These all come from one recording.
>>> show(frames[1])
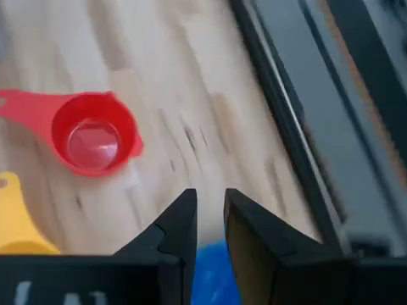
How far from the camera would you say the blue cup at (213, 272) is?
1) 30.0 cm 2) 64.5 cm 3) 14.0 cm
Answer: 1
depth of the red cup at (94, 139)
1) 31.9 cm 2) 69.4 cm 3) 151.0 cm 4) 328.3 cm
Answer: 1
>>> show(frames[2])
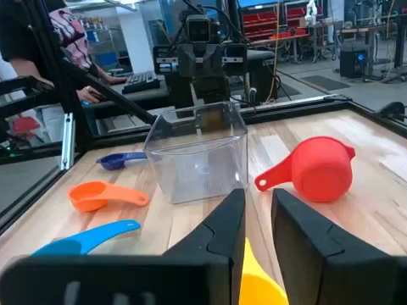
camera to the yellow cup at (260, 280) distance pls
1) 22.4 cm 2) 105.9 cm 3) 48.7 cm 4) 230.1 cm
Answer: 1
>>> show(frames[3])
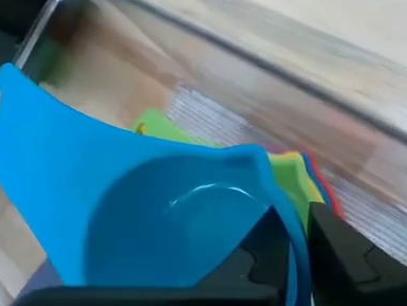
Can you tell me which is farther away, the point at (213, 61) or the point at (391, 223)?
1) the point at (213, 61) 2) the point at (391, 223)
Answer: 1
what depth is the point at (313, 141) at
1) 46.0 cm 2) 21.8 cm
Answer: 2
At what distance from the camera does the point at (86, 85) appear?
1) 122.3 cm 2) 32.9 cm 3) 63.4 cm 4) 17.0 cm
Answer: 2
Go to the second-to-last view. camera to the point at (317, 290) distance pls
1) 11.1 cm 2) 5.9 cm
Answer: 2
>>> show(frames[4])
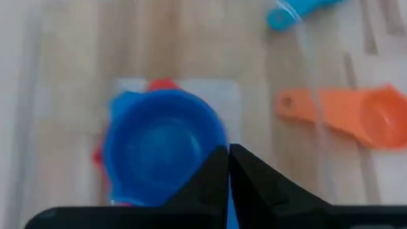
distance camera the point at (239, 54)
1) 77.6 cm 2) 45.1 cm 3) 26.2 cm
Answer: 3
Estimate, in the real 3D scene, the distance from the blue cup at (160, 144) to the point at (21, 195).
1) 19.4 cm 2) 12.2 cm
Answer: 2
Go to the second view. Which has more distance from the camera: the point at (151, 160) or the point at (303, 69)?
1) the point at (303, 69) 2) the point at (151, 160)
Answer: 1
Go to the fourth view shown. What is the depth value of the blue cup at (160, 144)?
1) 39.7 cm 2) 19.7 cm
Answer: 2
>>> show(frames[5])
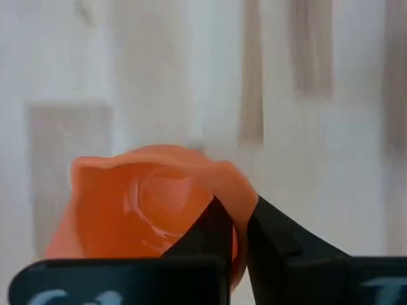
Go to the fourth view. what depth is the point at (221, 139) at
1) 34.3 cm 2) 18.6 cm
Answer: 2
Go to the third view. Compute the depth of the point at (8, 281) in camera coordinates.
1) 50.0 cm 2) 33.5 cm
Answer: 2
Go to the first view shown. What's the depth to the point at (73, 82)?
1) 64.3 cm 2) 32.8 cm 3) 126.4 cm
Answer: 2
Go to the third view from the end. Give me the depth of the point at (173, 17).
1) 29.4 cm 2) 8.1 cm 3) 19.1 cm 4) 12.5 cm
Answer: 1
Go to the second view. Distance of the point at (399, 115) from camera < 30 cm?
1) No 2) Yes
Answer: 1
